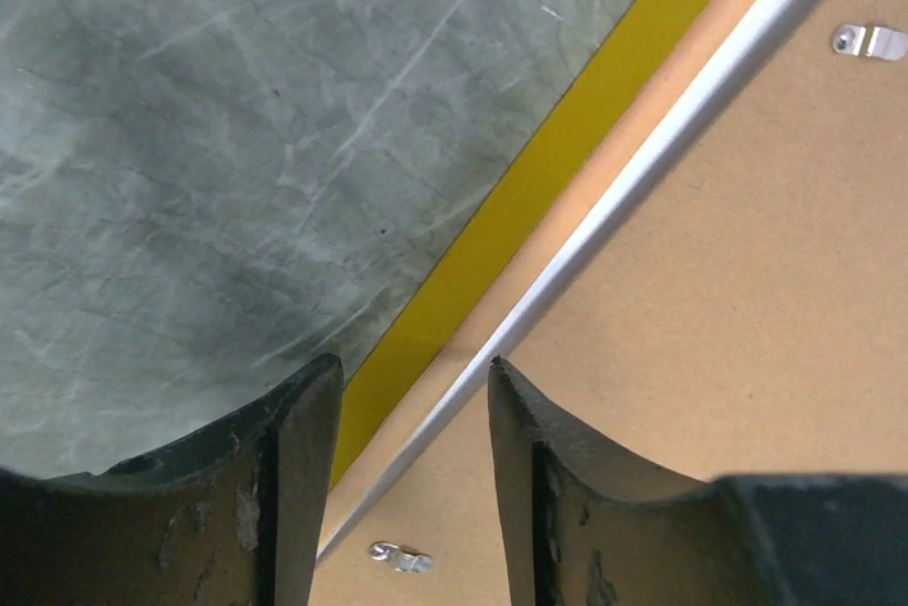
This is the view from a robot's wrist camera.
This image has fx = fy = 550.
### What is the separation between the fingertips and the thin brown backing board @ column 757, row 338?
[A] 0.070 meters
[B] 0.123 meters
B

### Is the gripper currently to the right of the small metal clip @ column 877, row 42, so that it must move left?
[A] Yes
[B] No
B

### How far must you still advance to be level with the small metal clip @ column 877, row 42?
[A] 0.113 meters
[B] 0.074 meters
B

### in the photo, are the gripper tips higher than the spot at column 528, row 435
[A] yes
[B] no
A

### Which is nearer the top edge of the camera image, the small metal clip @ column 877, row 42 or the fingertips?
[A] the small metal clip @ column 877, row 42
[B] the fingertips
A

